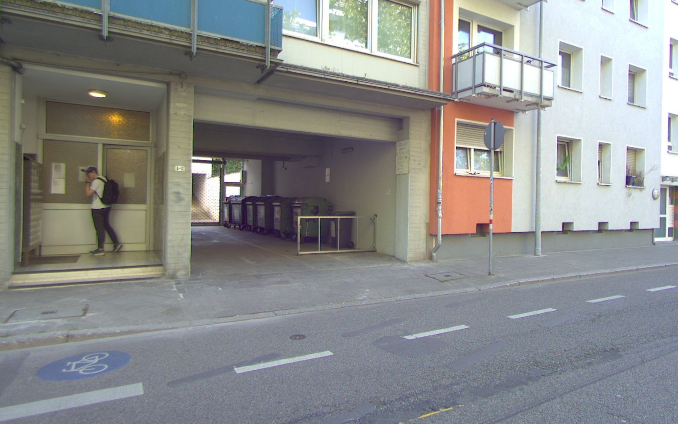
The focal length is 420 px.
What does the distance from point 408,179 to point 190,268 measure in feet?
16.9

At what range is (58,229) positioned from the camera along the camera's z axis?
9001mm

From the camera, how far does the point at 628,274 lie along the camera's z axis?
8.92m

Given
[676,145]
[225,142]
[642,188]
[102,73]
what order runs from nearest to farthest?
[102,73], [225,142], [642,188], [676,145]

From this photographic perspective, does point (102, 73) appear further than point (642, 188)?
No

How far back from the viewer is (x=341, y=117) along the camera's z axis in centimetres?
973

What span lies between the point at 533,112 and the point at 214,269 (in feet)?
31.2

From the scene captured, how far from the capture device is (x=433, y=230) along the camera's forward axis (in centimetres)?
1012

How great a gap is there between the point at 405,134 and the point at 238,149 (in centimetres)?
643

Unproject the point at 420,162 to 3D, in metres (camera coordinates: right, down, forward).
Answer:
(1.98, -1.15, 10.10)

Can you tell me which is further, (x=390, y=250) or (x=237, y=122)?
(x=390, y=250)

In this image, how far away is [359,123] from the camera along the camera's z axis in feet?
32.7

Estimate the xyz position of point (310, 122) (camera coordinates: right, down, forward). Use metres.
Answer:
(-0.62, -1.91, 9.36)

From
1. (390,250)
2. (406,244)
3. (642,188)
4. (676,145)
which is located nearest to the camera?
(406,244)

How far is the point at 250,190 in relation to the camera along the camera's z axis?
67.2 ft

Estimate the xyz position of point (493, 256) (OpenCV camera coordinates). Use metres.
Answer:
(3.99, 1.10, 10.68)

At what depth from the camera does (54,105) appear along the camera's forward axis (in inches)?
351

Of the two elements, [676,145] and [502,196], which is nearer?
[502,196]

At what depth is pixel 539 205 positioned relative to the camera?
39.4ft

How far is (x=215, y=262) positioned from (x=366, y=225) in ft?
15.1

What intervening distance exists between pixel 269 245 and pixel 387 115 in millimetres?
4640

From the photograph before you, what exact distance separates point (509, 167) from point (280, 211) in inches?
297

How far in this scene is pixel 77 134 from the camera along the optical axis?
29.7ft
